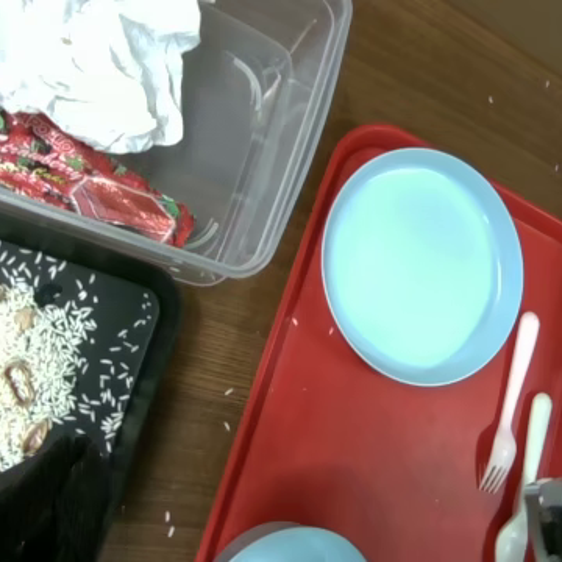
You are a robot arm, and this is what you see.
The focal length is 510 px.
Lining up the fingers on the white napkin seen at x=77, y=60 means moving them 0.153 metres left and 0.060 metres up.
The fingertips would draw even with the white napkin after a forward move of 0.236 metres.
